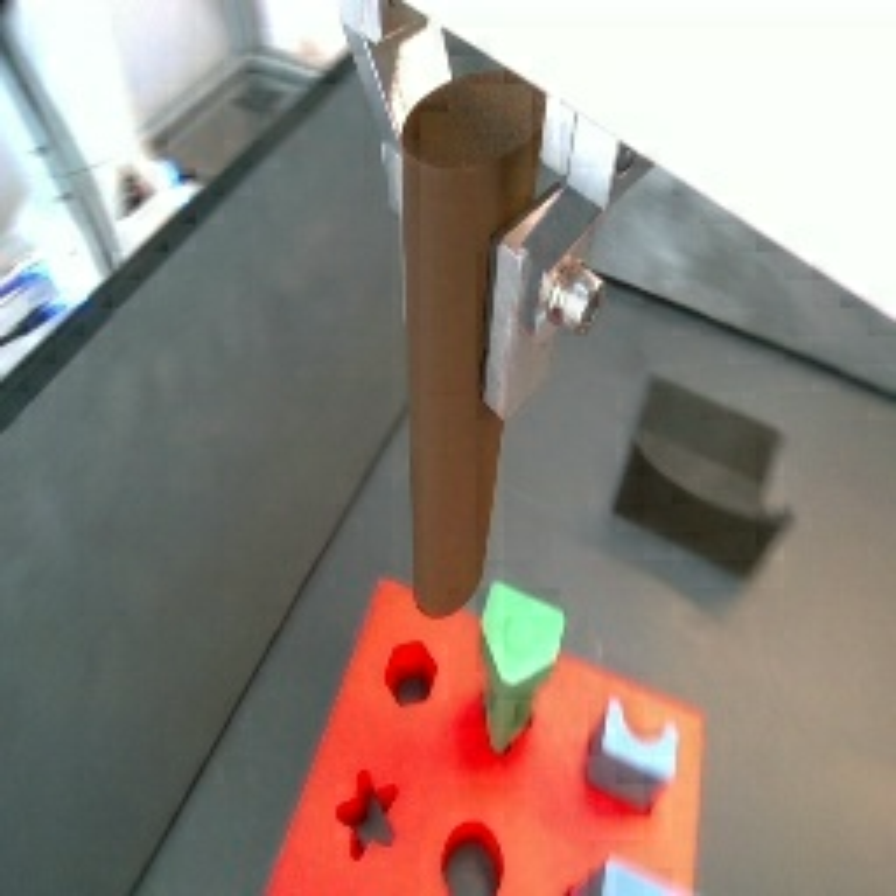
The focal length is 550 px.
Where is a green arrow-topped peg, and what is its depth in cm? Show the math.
Position in the image: (519, 631)
Edges: (488, 666), (551, 666)
Span in pixels = 551 - 488 = 63 px
Actual span ≈ 3.1 cm
Depth = focal length · actual span / span in pixels = 550 · 3.1 / 63 = 27.1 cm
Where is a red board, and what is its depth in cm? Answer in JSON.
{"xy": [533, 806], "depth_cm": 33.3}
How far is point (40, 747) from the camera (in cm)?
32.9
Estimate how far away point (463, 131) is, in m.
0.116
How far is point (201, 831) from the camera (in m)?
0.375
